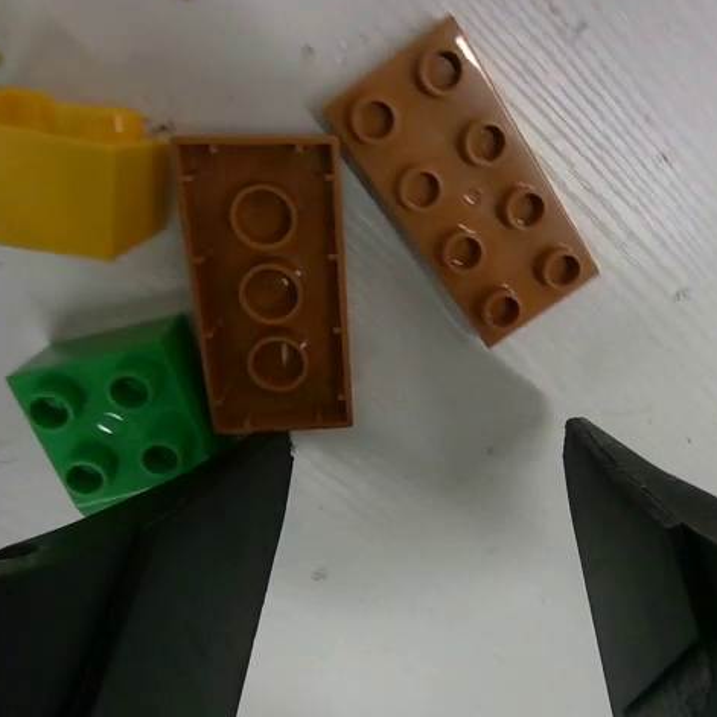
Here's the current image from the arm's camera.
1. Nudge the brown lego located at (259, 195) a little rightward in the picture: are the yellow brick located at (57, 177) and the brown lego located at (259, 195) then further apart or closer together?
A) closer together B) further apart
B
2. Which half, bottom or top, does the yellow brick located at (57, 177) occupy after the frame is given a three-quarter turn clockwise?
A) top B) bottom
B
